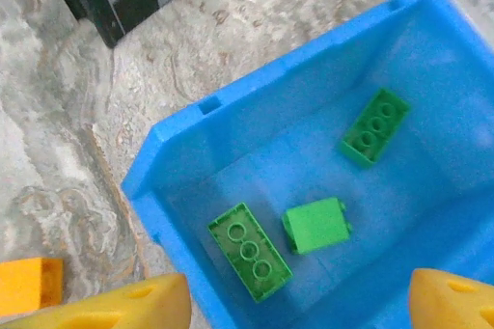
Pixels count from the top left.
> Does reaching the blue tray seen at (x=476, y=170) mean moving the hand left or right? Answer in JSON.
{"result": "right"}
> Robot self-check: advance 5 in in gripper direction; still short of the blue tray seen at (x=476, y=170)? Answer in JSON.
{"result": true}
